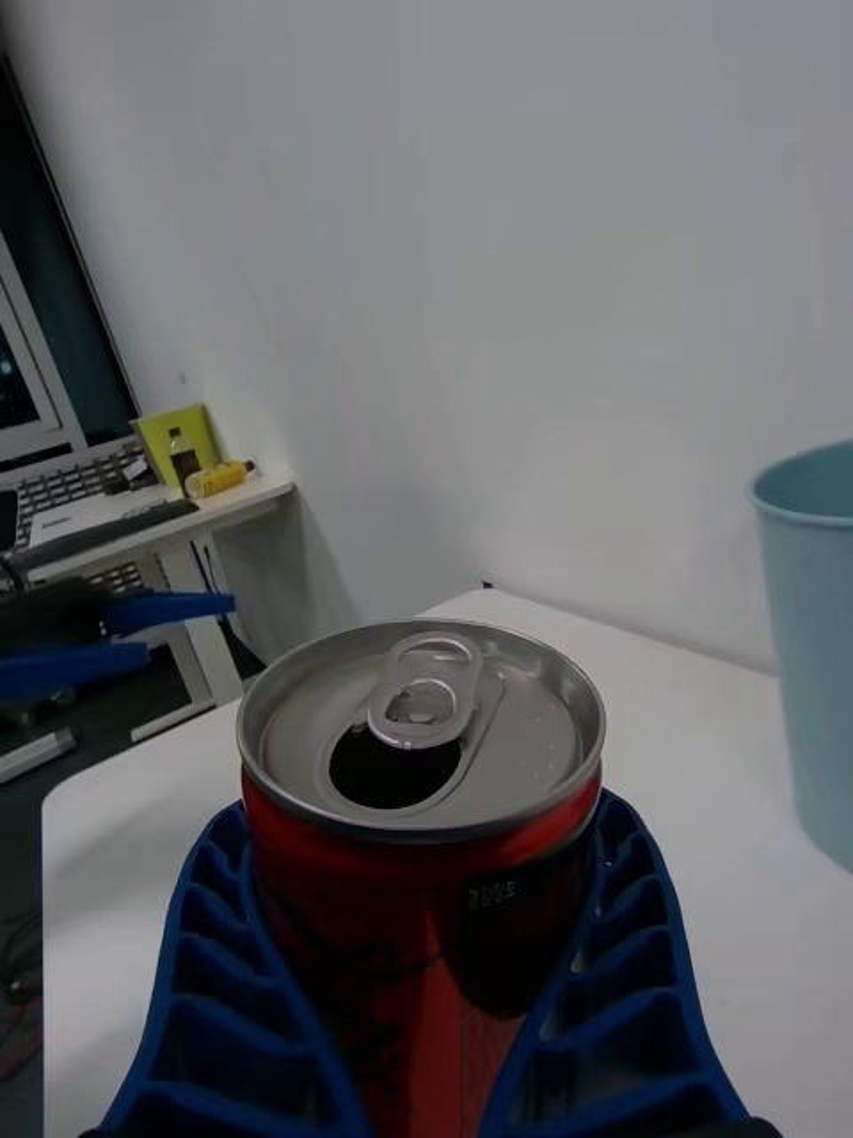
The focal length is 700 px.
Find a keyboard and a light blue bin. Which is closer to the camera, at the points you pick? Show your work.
Keyboard: at (164, 511), depth ≈ 155.8 cm
Light blue bin: at (804, 516), depth ≈ 33.7 cm
Depths: 33.7 < 155.8
Closer: light blue bin
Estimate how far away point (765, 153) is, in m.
0.464
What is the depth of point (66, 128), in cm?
230.1
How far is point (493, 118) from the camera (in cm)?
66.3
